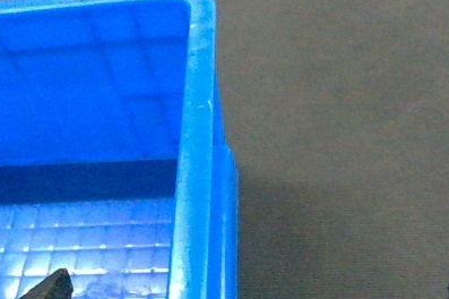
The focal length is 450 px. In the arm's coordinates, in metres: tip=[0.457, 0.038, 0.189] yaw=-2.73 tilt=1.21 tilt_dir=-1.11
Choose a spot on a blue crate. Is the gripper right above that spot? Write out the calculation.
Blue crate: at (33, 136)
Where the gripper would land: below the image
Gap right in the image ≈ -0.190 m
Gap up in the image ≈ 0.219 m
Image right, in the arm's axes = (cos(yaw), sin(yaw)) = (cos(-2.73), sin(-2.73)) = (-0.916, -0.400)
Image up, in the arm's axes = (-sin(yaw), cos(yaw)) = (0.400, -0.916)
Move = gap right · image right + gap up · image up = -0.190 · (-0.916, -0.400) + 0.219 · (0.400, -0.916) = (0.262, -0.125) m
Target = tip + move = (0.457, 0.038) + (0.262, -0.125) = (0.719, -0.087) m
Length of the move = √(0.262² + (-0.125)²) = 0.290 m
Lined up (within 0.02 m)? 0.290 ≥ 0.02, so no
